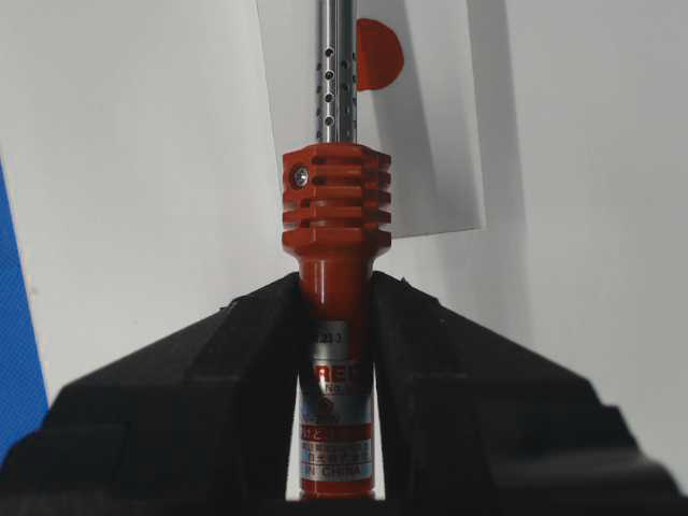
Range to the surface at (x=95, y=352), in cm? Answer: 22.1cm
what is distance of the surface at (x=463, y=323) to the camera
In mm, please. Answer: 109mm
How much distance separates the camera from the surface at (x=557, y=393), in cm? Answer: 7.9cm
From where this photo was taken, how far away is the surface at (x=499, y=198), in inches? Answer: 8.1in
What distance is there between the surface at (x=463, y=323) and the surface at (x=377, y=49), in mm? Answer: 98mm
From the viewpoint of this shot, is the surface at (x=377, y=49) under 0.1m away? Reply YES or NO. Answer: NO
